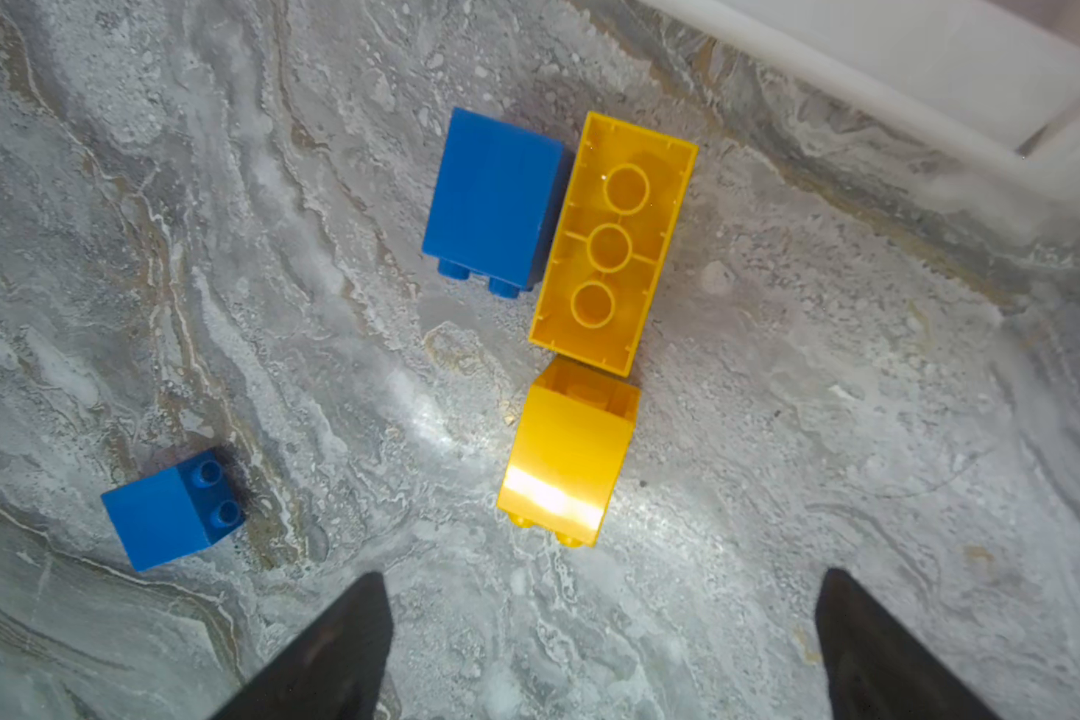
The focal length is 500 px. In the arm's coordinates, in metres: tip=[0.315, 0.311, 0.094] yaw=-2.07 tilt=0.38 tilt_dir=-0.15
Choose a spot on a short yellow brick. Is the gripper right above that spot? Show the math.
Short yellow brick: at (566, 453)
Spot straight below the gripper: (621, 489)
Offset right in the picture: about -0.016 m
Offset up in the picture: about 0.008 m
Picture right, in the arm's axes = (cos(yaw), sin(yaw)) = (cos(-2.07), sin(-2.07)) = (-0.479, -0.878)
Picture up, in the arm's axes = (-sin(yaw), cos(yaw)) = (0.878, -0.479)
Move = offset right * picture right + offset up * picture up = -0.016 * (-0.479, -0.878) + 0.008 * (0.878, -0.479) = (0.015, 0.010) m
Goal = tip + move = (0.315, 0.311) + (0.015, 0.010) = (0.330, 0.321) m
Distance to move = sqrt(0.015^2 + 0.010^2) = 0.018 m
Lined up (within 0.02 m)? 0.018 < 0.02, so yes
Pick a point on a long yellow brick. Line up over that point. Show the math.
Long yellow brick: at (610, 246)
Spot straight below the gripper: (621, 489)
Offset right in the picture: about -0.005 m
Offset up in the picture: about 0.065 m
Picture right, in the arm's axes = (cos(yaw), sin(yaw)) = (cos(-2.07), sin(-2.07)) = (-0.479, -0.878)
Picture up, in the arm's axes = (-sin(yaw), cos(yaw)) = (0.878, -0.479)
Move = offset right * picture right + offset up * picture up = -0.005 * (-0.479, -0.878) + 0.065 * (0.878, -0.479) = (0.059, -0.027) m
Goal = tip + move = (0.315, 0.311) + (0.059, -0.027) = (0.374, 0.284) m
Distance to move = sqrt(0.059^2 + (-0.027)^2) = 0.065 m
Lined up to begin with (within 0.02 m)? 0.065 >= 0.02, so no
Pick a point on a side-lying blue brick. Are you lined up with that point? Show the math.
Side-lying blue brick: at (491, 199)
Spot straight below the gripper: (621, 489)
Offset right in the picture: about -0.037 m
Offset up in the picture: about 0.076 m
Picture right, in the arm's axes = (cos(yaw), sin(yaw)) = (cos(-2.07), sin(-2.07)) = (-0.479, -0.878)
Picture up, in the arm's axes = (-sin(yaw), cos(yaw)) = (0.878, -0.479)
Move = offset right * picture right + offset up * picture up = -0.037 * (-0.479, -0.878) + 0.076 * (0.878, -0.479) = (0.084, -0.004) m
Goal = tip + move = (0.315, 0.311) + (0.084, -0.004) = (0.399, 0.307) m
Distance to move = sqrt(0.084^2 + (-0.004)^2) = 0.084 m
Lined up (within 0.02 m)? 0.084 >= 0.02, so no
